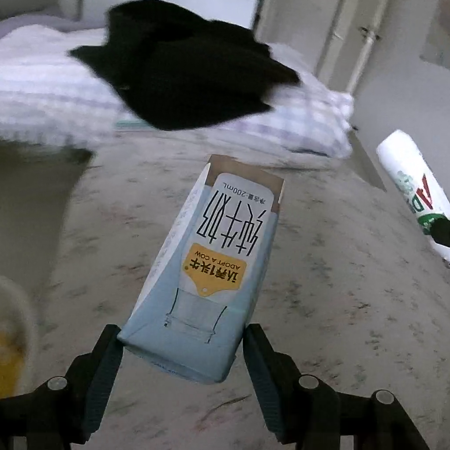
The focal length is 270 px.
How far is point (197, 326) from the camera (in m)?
0.111
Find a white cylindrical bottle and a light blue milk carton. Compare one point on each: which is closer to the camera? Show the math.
White cylindrical bottle: pixel (399, 155), depth ≈ 15.3 cm
Light blue milk carton: pixel (193, 309), depth ≈ 11.4 cm
Comparison: 11.4 < 15.3
Answer: light blue milk carton
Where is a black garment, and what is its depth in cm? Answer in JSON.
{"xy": [181, 69], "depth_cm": 38.4}
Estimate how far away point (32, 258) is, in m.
0.613
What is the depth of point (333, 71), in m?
2.026
